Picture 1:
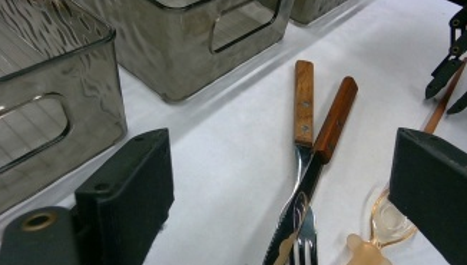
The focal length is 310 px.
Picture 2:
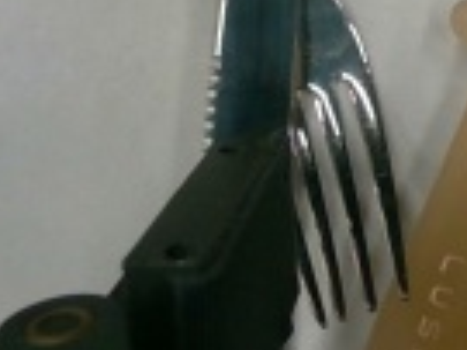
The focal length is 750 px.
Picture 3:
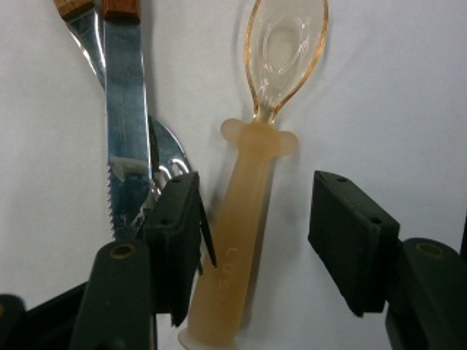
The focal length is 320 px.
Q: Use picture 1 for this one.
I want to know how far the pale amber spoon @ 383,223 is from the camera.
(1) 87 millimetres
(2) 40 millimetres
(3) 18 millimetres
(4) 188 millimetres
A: (4) 188 millimetres
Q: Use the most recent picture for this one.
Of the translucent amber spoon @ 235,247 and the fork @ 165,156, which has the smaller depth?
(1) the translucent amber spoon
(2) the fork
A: (1) the translucent amber spoon
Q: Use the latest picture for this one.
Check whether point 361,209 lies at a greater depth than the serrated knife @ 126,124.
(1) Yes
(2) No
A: (2) No
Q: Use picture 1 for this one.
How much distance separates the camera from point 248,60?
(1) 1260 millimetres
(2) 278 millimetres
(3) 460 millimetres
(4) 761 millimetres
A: (2) 278 millimetres
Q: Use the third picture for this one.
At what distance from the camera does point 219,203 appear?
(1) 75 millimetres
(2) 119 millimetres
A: (2) 119 millimetres
